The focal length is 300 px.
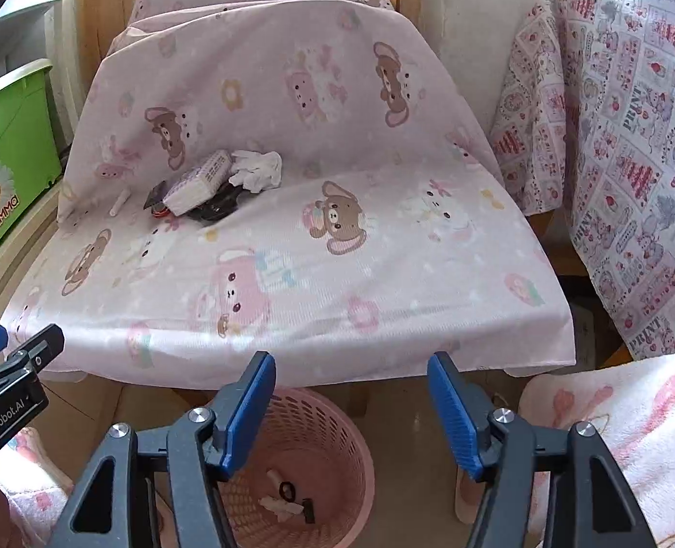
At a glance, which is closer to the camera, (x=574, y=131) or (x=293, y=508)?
(x=574, y=131)

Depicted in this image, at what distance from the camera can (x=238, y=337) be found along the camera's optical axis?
0.537ft

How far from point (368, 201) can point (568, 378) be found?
0.271m

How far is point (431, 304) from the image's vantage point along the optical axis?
0.577 ft

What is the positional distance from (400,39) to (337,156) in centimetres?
15.2

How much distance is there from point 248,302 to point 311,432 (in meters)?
0.334

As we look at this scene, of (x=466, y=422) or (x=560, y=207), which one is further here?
(x=560, y=207)

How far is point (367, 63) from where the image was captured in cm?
24.5

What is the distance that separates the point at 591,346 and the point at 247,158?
86.1cm

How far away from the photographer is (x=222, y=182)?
0.272m

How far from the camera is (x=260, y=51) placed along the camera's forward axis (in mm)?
231

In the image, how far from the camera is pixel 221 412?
0.076 m

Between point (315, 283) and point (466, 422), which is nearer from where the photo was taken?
point (466, 422)

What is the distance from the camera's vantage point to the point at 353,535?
21.7cm

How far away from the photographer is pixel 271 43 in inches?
8.91

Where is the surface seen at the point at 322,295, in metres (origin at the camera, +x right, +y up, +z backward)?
(-0.010, -0.013, -0.184)

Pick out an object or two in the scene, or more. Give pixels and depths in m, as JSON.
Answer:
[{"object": "pink basket", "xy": [348, 442], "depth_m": 0.331}]

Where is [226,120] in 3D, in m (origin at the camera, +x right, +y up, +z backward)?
(-0.123, 0.168, -0.279)
